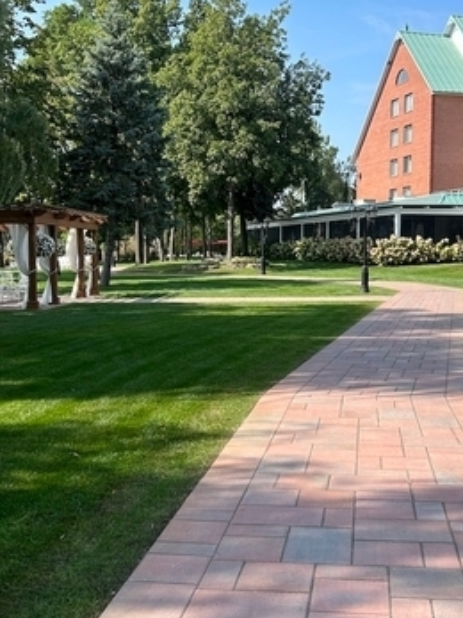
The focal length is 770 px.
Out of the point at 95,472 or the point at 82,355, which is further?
the point at 82,355

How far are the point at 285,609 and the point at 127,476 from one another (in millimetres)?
1958

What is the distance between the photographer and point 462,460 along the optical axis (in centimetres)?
513

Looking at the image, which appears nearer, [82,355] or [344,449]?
[344,449]

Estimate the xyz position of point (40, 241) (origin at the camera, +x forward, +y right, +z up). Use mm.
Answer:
(20411, -5028, 1786)

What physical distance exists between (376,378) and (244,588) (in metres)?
5.27

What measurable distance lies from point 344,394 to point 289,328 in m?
5.69

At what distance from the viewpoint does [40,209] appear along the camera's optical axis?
17.9 meters

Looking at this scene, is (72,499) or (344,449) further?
(344,449)

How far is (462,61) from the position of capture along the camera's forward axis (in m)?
47.2

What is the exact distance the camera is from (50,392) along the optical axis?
7406 millimetres

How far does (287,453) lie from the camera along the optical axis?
17.5 feet

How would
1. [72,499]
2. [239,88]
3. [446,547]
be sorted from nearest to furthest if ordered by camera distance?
[446,547] → [72,499] → [239,88]

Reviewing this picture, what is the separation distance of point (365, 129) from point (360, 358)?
47136 millimetres

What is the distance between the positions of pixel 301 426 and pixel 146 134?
2276 cm

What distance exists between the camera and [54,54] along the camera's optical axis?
36334mm

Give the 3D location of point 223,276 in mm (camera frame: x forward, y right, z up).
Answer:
(33093, -335, 1383)

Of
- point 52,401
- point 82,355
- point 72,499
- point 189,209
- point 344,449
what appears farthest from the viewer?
point 189,209

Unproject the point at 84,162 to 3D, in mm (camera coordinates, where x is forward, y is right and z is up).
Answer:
(27157, -5153, 5137)

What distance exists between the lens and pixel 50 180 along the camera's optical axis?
24.8m

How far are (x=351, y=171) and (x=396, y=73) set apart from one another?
29.2 metres

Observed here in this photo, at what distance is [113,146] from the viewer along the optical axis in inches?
1075

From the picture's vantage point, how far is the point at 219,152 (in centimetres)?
3977
